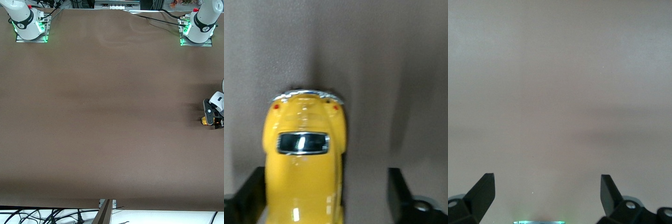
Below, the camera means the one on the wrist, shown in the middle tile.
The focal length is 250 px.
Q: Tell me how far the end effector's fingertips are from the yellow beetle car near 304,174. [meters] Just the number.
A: 0.048
